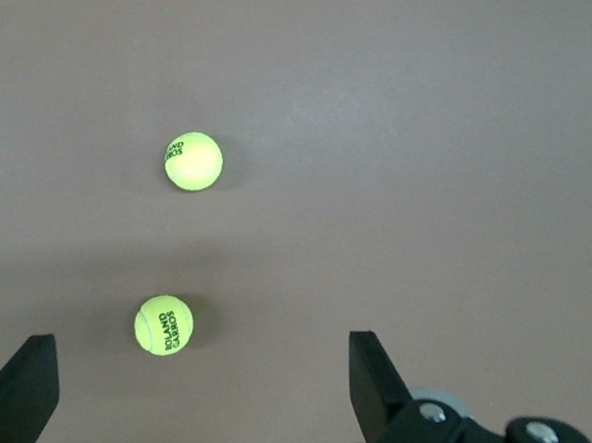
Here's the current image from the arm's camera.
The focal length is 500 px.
- Question for the scene: gripper goes 27 centimetres ahead in its facing direction — is the tennis ball at (163, 325) still beyond it? Format: JSON
- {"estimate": true}
- How far apart sideways are the gripper tips and the tennis ball at (163, 325), and in what direction (centimeters)? Format: JSON Count right as positive.
- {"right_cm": -6.8}
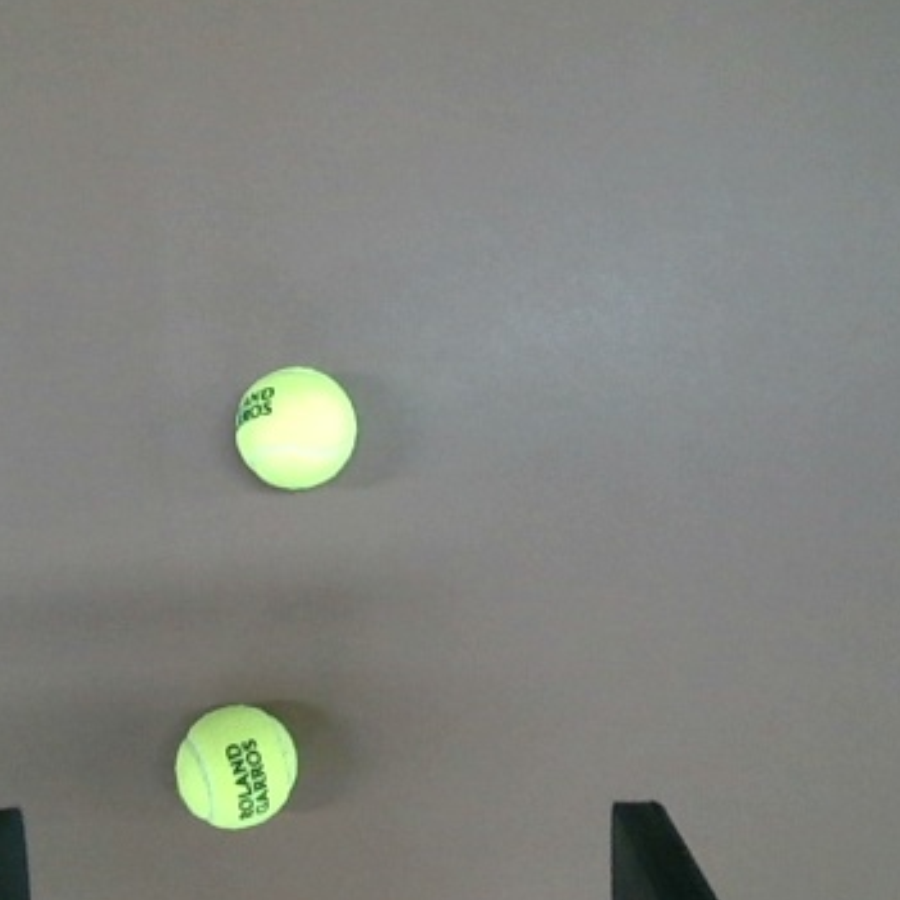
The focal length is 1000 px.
- Question for the scene: gripper goes 20 centimetres ahead in its facing direction — is the tennis ball at (296, 419) still beyond it? Format: JSON
- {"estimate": true}
- How far apart sideways are the gripper tips and the tennis ball at (296, 419), and in what direction (centimeters)? Format: JSON Positive means right.
- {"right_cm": -3.3}
